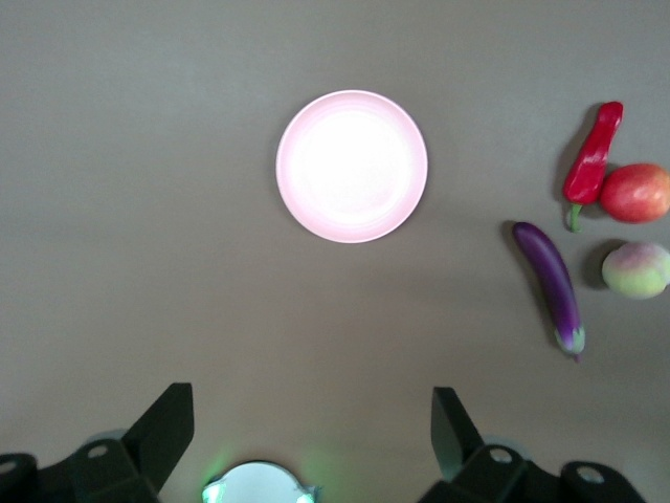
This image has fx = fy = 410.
- For a student exercise: find the displacement, in the gripper frame, from the fingertips to the pink plate @ (353, 167). A rough figure will do. Write numbers in words.
- right: three centimetres, up: fifteen centimetres, forward: forty centimetres
